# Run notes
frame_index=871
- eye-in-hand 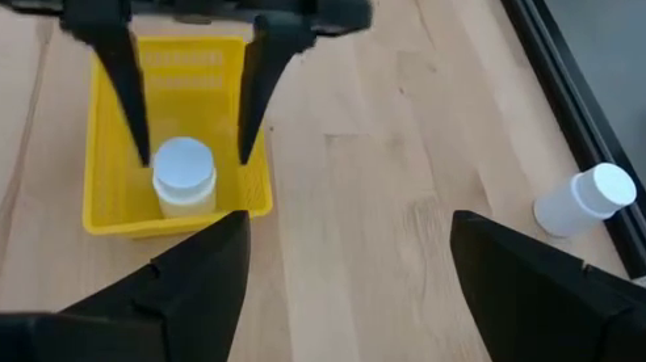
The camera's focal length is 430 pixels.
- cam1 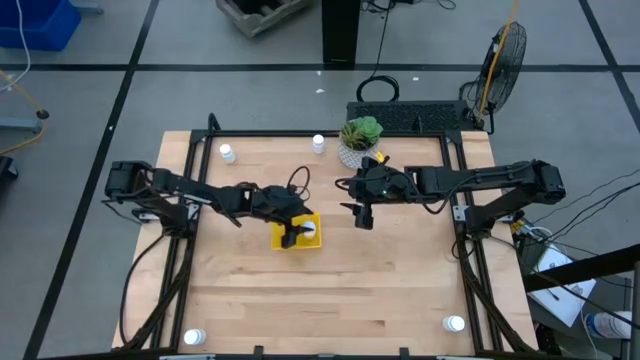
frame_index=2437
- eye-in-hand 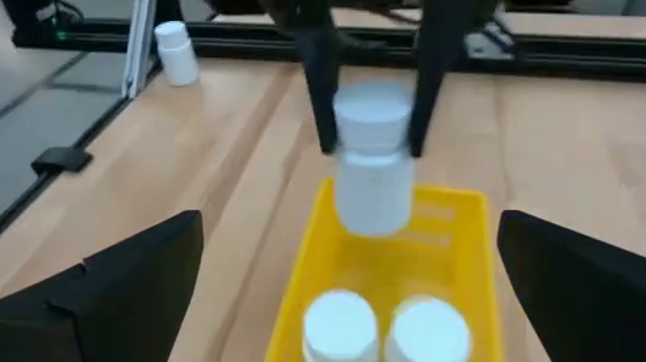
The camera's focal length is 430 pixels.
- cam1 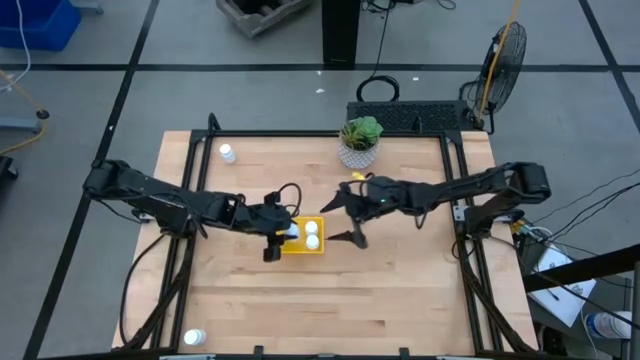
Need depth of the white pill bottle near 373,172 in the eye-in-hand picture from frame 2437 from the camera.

It's about 18.2 cm away.

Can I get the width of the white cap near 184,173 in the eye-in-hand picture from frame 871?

I'd put it at 3.5 cm.

